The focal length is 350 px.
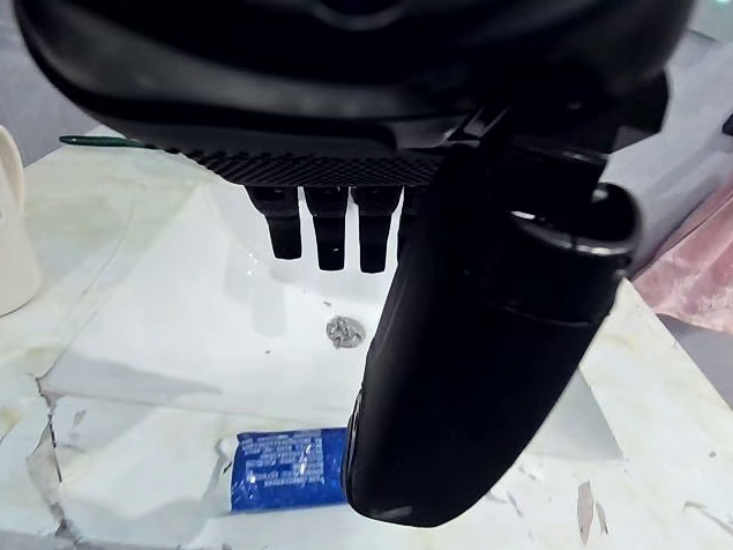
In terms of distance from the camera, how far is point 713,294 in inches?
25.21

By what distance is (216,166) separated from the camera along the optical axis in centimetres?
7.5

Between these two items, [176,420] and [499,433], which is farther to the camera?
[176,420]

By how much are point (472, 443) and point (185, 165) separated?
61.7 centimetres

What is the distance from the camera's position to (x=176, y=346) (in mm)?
343

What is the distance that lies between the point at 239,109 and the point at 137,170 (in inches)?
23.05

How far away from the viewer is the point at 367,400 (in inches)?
2.95

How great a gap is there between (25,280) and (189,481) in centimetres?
20.2

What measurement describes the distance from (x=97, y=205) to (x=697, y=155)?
2.869 ft

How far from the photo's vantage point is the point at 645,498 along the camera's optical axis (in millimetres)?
270

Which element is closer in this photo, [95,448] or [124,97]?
[124,97]

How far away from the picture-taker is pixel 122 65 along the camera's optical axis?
4.6 centimetres

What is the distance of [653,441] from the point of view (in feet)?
1.036

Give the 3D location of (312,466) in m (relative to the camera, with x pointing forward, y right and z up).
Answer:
(0.240, -0.038, -0.132)

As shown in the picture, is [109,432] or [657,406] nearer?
[109,432]

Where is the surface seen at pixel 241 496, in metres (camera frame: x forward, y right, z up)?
(0.222, -0.079, -0.140)

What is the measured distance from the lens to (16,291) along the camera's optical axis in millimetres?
279

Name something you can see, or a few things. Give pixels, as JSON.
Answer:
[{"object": "green toothbrush", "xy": [95, 140]}]
